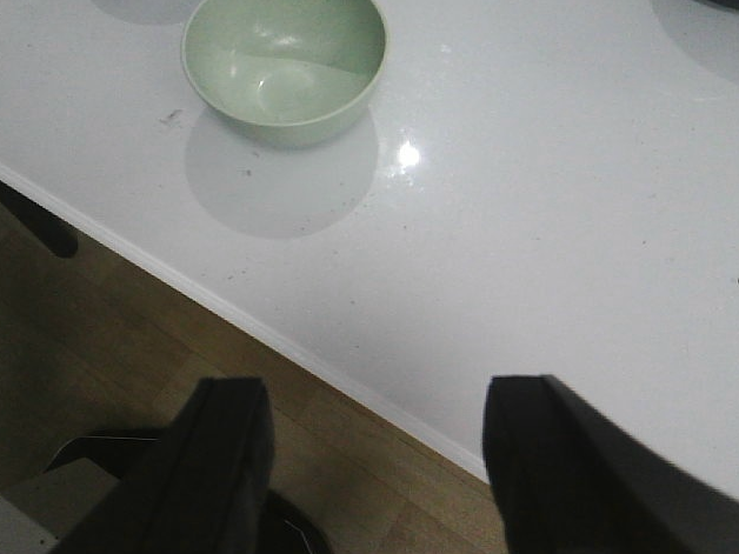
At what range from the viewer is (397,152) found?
16.27 inches

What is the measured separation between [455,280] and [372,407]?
9.8cm

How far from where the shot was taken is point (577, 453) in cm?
8.9

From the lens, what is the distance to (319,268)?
378 mm

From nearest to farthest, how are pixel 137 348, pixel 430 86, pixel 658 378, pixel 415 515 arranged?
pixel 658 378, pixel 430 86, pixel 415 515, pixel 137 348

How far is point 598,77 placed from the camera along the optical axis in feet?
1.450

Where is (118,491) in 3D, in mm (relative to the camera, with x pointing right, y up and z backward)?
(-35, -29, -81)

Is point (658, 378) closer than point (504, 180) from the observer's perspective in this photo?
Yes

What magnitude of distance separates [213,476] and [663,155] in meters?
0.422

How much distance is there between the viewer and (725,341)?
36.6cm

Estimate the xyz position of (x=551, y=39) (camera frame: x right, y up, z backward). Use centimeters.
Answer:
(14.3, 18.7, -45.5)

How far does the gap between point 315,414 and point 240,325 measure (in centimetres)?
79.0

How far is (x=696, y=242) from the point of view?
0.391m

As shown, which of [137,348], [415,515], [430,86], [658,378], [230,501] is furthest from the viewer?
[137,348]

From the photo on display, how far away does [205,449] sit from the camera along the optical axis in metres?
0.089

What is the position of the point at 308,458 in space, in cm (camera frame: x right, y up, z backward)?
(-11.3, -33.7, -108.9)

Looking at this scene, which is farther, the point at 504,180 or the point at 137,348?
the point at 137,348

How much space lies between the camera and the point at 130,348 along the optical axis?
1.163 meters

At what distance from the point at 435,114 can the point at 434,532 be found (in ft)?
2.778

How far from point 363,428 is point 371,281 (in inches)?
30.95

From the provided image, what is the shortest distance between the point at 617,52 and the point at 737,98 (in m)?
0.094

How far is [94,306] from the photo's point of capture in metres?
1.194
